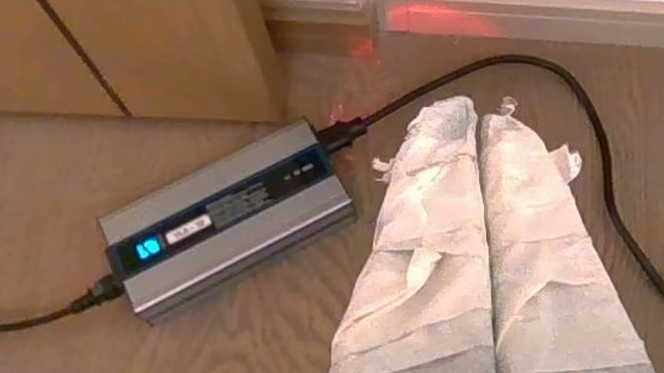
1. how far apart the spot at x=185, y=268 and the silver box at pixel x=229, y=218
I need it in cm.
6.2 cm
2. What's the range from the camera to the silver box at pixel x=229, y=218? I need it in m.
0.757 m
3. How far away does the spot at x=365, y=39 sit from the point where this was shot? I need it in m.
0.854 m
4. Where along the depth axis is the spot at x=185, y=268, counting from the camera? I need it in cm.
74.3 cm
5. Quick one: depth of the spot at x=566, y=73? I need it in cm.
82.8 cm
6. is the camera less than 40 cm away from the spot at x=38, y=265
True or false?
False
